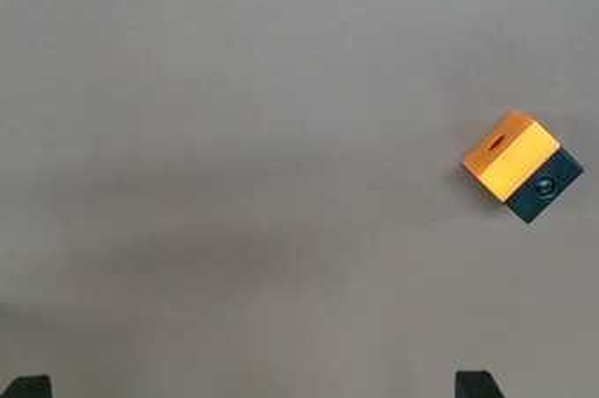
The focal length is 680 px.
Edge to edge, how wide is the orange block, in cm? Roughly is fine. Just the number.
Answer:
7
How far from the camera would you say the orange block is, in cm? Roughly is fine. Just the number.
Answer:
60
